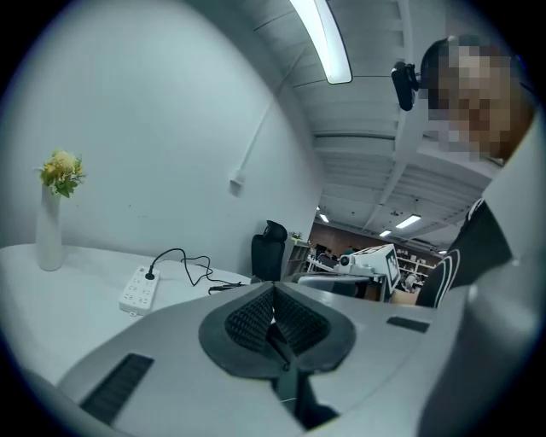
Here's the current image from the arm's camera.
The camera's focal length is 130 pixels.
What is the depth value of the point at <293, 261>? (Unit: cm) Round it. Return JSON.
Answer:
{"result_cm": 175}
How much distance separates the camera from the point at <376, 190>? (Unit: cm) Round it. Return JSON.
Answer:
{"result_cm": 233}
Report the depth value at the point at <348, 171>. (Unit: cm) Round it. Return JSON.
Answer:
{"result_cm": 225}
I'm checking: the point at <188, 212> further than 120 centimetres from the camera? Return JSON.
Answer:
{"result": false}
